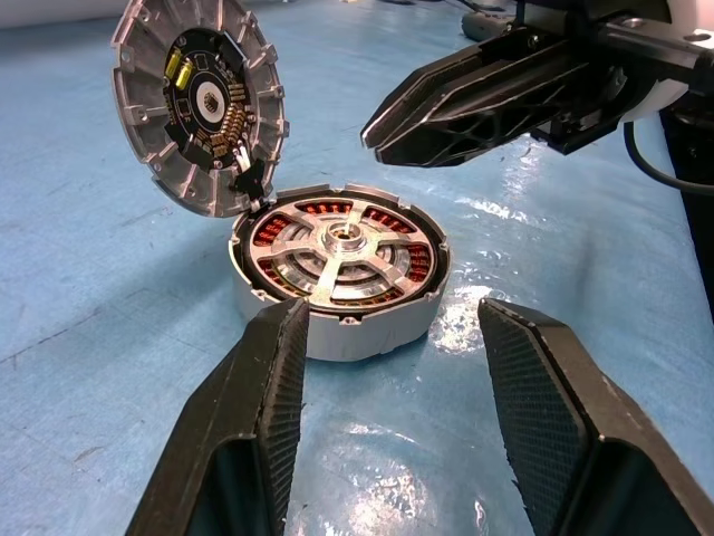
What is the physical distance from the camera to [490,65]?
14.9 cm

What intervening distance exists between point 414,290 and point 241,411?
0.12m

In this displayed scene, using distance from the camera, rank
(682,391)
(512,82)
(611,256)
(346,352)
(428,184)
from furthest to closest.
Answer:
(428,184)
(611,256)
(682,391)
(346,352)
(512,82)

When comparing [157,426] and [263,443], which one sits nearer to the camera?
[263,443]

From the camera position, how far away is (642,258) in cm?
26.1

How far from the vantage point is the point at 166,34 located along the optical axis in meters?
0.15

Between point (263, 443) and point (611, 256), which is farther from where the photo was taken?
point (611, 256)

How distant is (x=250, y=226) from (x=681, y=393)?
0.20m

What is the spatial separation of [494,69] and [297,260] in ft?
0.33

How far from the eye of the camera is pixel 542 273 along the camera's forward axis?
0.786ft

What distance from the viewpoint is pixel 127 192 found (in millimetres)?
257

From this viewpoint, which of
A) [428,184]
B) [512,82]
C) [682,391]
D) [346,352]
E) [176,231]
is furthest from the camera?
[428,184]

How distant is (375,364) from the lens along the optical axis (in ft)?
0.59

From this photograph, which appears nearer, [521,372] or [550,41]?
[521,372]

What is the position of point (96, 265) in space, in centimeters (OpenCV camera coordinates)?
(-12.3, -0.3, 20.7)

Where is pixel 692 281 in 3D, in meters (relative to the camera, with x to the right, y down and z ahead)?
(0.192, 0.005, 0.249)

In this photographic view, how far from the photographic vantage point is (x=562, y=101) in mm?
149

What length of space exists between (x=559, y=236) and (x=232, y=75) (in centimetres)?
20.7

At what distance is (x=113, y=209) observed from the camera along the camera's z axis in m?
0.24

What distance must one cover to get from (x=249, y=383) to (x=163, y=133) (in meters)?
0.12

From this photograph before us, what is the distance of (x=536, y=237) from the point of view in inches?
10.51

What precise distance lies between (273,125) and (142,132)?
0.08 meters

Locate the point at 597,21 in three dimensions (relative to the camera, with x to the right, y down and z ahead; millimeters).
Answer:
(77, -80, 138)
